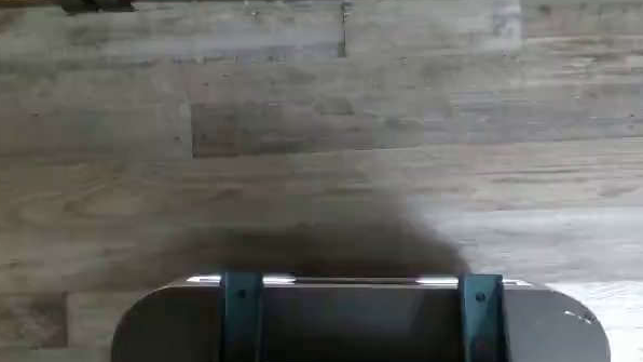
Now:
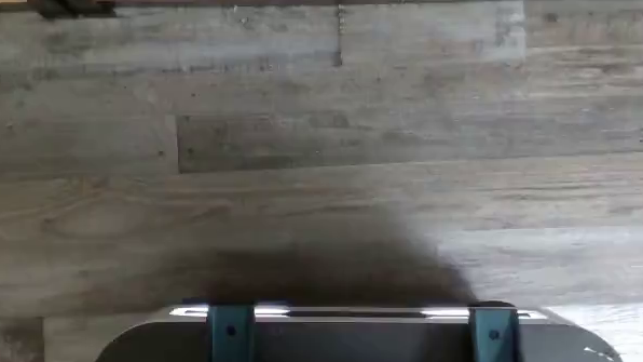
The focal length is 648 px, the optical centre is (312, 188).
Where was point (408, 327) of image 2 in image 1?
[402, 293]
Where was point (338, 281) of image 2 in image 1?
[342, 259]
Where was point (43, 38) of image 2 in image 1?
[66, 31]
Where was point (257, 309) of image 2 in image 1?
[265, 277]
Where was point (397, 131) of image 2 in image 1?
[398, 118]
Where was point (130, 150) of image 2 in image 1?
[147, 136]
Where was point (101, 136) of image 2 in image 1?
[121, 123]
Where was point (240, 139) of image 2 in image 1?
[250, 126]
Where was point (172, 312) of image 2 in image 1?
[188, 280]
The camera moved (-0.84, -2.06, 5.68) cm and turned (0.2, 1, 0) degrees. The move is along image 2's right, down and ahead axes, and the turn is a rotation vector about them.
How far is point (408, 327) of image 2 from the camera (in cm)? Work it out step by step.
Same point in image 1: (402, 293)
Lens distortion: small
Without the rotation = (402, 293) rotated by (-0.2, -1, 0) degrees = (391, 295)
Disparity in y = 295 - 327 = -32 px
Pixels from centre = 295 - 188 = 107 px
Depth = (focal length · move down - pixels from centre · move ahead) / disparity = (648 · (-2.06) - 107 · 5.68) / (-32) = (-1334.88 - 607.76) / (-32) = -1942.64 / (-32) = 60.7 cm
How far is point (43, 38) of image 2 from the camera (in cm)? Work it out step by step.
Same point in image 1: (66, 31)
Lens distortion: small
Without the rotation = (66, 31) rotated by (-0.2, -1, 0) degrees = (53, 32)
Disparity in x = 53 - 43 = 10 px
Pixels from centre = 53 - 312 = -259 px
Depth = (focal length · move right - pixels from centre · move ahead) / disparity = (648 · (-0.84) - (-259) · 5.68) / 10 = (-544.32 - (-1471.12)) / 10 = 926.8 / 10 = 92.7 cm
